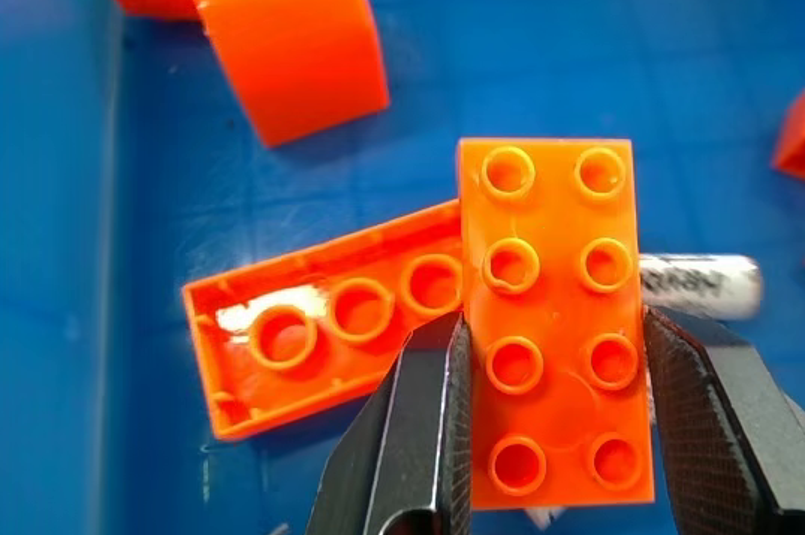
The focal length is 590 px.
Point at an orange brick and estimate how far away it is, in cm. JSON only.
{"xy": [548, 205], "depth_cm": 9.8}
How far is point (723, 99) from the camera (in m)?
0.167
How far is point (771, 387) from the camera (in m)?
0.069
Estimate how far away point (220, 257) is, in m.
0.141
